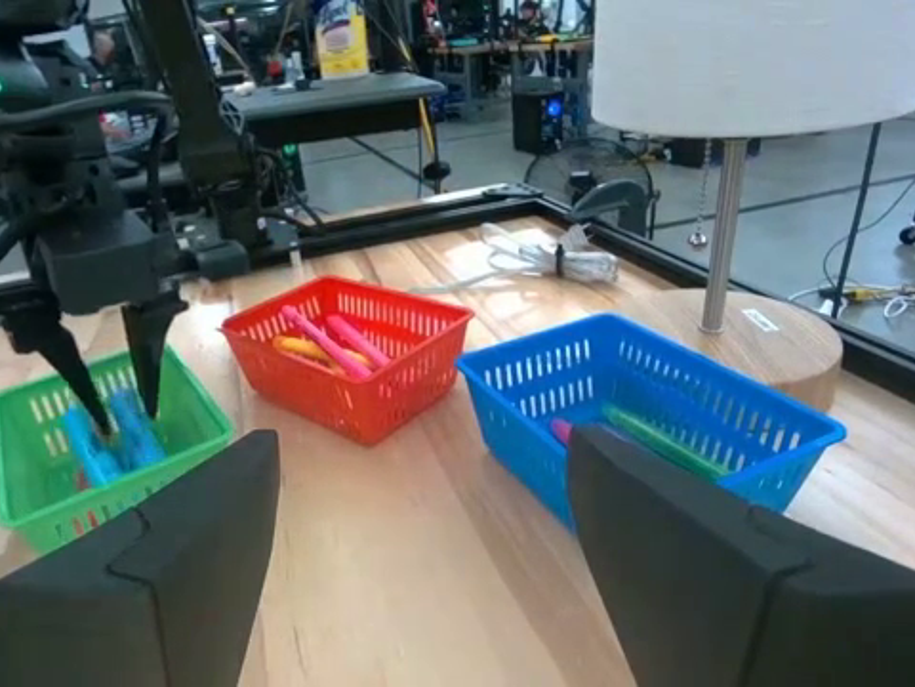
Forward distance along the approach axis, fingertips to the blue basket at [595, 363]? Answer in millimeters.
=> About 264 mm along the axis.
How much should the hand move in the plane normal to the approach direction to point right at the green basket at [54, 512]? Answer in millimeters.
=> Shift 154 mm left and 113 mm down.
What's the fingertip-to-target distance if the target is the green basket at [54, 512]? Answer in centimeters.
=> Roughly 23.7 cm.
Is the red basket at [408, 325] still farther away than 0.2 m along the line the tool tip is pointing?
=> Yes
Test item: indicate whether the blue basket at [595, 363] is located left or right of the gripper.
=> For the blue basket at [595, 363], it's right.
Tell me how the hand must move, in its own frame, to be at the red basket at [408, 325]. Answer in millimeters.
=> The gripper should go 19 mm right, 89 mm down and 338 mm forward.
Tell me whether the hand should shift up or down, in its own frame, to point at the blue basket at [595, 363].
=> You'd move down.
